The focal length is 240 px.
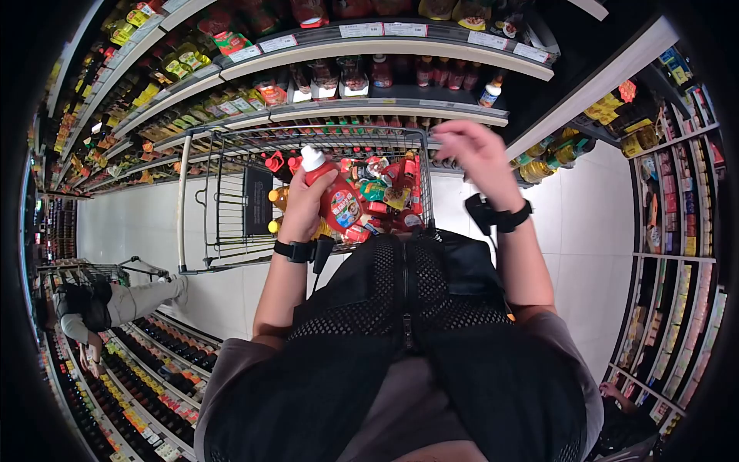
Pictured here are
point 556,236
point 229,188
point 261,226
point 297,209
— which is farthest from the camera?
point 556,236

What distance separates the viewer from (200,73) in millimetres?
437

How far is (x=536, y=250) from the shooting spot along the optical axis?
1.010 feet

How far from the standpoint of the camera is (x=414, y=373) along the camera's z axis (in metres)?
0.18

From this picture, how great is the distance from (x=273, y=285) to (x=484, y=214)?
361 mm

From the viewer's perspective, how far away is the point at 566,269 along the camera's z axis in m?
1.34

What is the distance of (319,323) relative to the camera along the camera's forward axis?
0.813ft

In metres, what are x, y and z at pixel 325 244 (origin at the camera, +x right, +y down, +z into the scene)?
(-0.086, 0.022, 0.418)

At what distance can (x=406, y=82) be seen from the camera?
72.5 cm

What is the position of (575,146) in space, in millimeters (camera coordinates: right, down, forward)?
(816, -348, 649)

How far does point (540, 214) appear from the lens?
1.44 m

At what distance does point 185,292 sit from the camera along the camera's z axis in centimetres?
161.7

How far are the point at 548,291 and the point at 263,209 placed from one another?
940 millimetres

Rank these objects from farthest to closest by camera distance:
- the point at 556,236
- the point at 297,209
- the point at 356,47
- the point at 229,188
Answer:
the point at 556,236
the point at 229,188
the point at 356,47
the point at 297,209

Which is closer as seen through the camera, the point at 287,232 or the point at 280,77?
the point at 287,232

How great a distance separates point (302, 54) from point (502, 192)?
54.1 centimetres

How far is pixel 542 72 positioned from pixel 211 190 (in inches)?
40.80

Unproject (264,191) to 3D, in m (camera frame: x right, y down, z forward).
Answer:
(-0.438, -0.164, 0.866)

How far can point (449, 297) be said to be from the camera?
0.890ft

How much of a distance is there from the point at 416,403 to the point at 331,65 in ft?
2.78

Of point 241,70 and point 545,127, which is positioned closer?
point 241,70

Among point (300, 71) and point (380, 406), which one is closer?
point (380, 406)

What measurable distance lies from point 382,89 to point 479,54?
1.347ft
